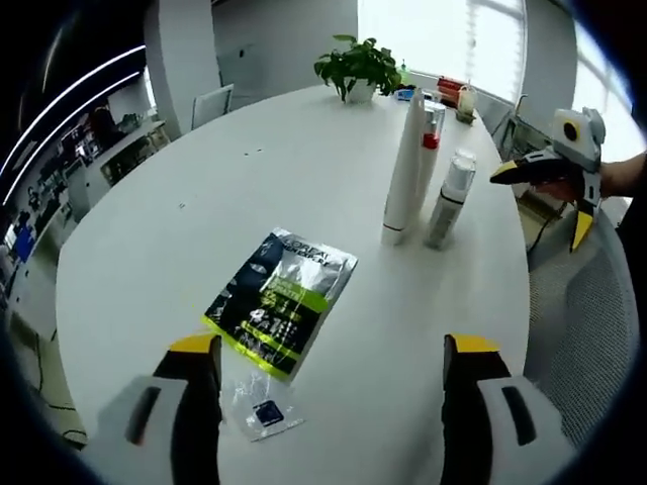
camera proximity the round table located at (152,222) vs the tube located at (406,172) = tube
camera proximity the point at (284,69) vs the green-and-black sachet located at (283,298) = green-and-black sachet located at (283,298)
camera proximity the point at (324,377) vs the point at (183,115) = point at (324,377)
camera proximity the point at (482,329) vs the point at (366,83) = point at (482,329)
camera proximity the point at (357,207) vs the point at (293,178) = point at (357,207)
